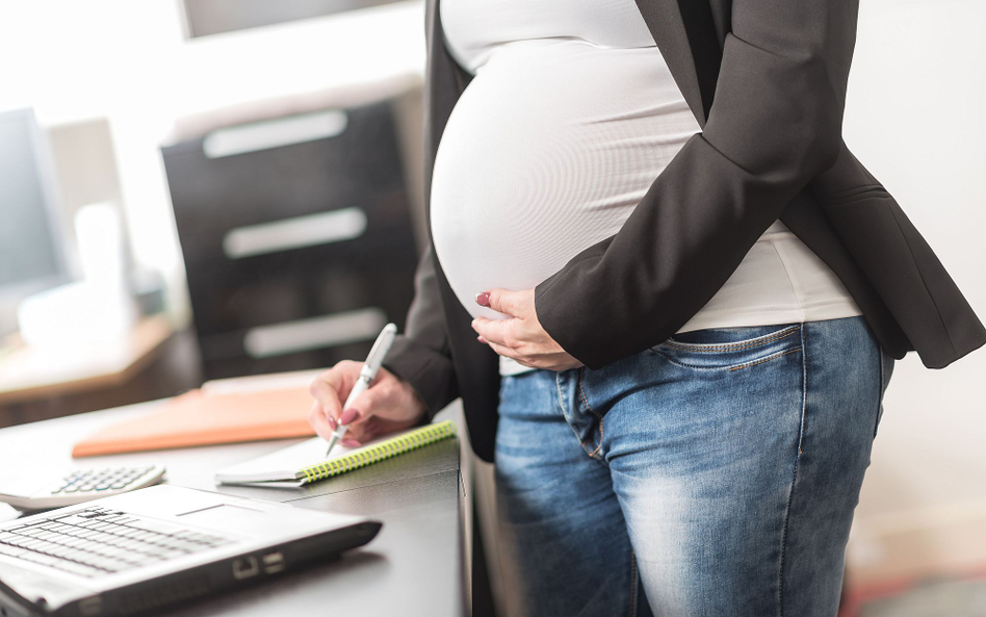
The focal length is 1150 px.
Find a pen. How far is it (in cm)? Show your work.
Pixel: (365, 376)
Opposite edges: (326, 457), (392, 324)
Apparent size = √((392 - 326)² + (457 - 324)²) = 148 px
Physical size ≈ 13.8 cm
Distance from the camera = focal length · physical size / apparent size = 1150 · 13.8 / 148 = 107.2 cm
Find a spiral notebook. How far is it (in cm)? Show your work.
Pixel: (319, 466)
Opposite edges: (217, 481), (455, 431)
Apparent size = √((455 - 217)² + (481 - 431)²) = 243 px
Physical size ≈ 21.1 cm
Distance from the camera = focal length · physical size / apparent size = 1150 · 21.1 / 243 = 99.9 cm
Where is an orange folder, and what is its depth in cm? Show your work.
Pixel: (207, 422)
Opposite edges: (72, 450), (311, 404)
Apparent size = √((311 - 72)² + (450 - 404)²) = 243 px
Physical size ≈ 26.2 cm
Distance from the camera = focal length · physical size / apparent size = 1150 · 26.2 / 243 = 124.0 cm
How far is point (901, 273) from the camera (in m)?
0.892
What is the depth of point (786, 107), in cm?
82.6
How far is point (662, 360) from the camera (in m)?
0.903
